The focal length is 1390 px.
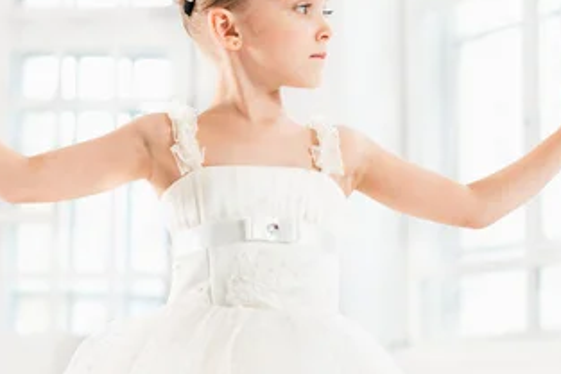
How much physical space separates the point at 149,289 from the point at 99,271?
0.52 feet

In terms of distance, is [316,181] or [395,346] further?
[395,346]

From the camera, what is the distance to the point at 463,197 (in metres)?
1.95

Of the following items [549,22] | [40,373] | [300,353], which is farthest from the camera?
[40,373]

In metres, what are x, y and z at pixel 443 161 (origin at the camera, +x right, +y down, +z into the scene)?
(0.43, -0.07, 3.65)

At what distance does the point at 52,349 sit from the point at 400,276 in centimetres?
103

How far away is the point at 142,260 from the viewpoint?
406 centimetres

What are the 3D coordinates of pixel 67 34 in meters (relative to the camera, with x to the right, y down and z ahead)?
(-0.62, -0.44, 4.09)

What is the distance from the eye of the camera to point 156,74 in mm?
4085

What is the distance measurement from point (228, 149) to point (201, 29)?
0.19m

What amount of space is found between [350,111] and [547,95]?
1.82ft

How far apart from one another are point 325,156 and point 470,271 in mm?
1657

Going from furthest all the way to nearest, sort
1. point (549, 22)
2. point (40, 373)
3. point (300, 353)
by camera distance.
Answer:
point (40, 373)
point (549, 22)
point (300, 353)

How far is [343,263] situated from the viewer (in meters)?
3.59

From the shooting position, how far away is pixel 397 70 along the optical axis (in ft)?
12.2

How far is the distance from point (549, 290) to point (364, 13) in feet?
3.03

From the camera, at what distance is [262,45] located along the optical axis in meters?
1.83

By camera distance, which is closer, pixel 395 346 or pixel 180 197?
pixel 180 197

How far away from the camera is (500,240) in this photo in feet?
11.3

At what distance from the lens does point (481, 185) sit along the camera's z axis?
196 centimetres

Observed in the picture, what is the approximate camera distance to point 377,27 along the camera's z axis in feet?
12.1

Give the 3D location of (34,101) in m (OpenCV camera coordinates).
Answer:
(-0.72, -0.25, 4.12)

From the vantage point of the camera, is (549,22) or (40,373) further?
(40,373)
